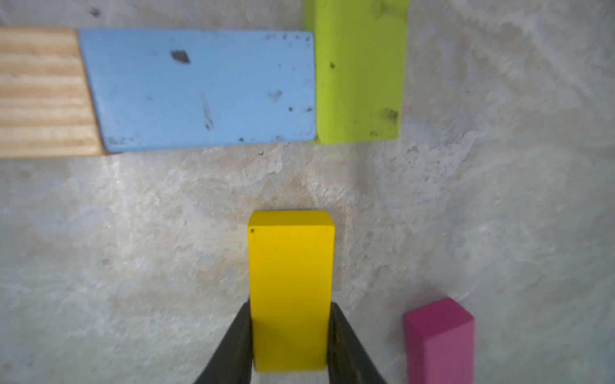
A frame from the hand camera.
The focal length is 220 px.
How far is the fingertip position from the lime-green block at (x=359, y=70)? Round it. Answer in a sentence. Measured from the fingertips, the lime-green block at (x=359, y=70) is 9 cm away.
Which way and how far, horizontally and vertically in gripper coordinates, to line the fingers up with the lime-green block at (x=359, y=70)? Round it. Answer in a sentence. To line the gripper up with the lime-green block at (x=359, y=70) in its own frame, it should move 2 cm to the right and 9 cm up.
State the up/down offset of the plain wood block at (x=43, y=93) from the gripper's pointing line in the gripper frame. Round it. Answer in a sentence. In the tool frame, the up-or-down offset from the tool line to the plain wood block at (x=43, y=93) is 8 cm up.
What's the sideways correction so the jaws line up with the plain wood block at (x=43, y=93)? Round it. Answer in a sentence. To be in line with the plain wood block at (x=43, y=93), the fingertips should slide 7 cm to the left.
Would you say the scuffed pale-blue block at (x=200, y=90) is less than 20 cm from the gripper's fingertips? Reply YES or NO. YES
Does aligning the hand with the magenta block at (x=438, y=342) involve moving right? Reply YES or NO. YES
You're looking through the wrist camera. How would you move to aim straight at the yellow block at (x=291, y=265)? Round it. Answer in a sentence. In the plane at right angles to the fingers, the tool must move to align with the yellow block at (x=291, y=265) by 0 cm to the left and 3 cm up.
